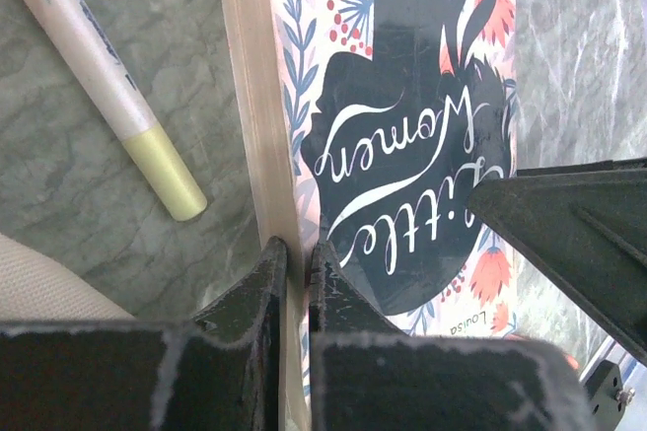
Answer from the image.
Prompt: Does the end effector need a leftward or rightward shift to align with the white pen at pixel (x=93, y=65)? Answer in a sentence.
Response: I'm going with left.

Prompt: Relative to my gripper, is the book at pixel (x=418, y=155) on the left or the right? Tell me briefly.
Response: My answer: right.

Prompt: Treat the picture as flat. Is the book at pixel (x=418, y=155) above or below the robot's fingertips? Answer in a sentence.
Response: The book at pixel (x=418, y=155) appears above the robot's fingertips in the picture.

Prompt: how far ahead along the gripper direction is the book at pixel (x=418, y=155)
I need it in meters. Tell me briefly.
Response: 0.031 m ahead.

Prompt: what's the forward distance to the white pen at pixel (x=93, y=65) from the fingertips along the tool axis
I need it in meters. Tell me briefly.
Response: Roughly 0.016 m ahead of the tips.

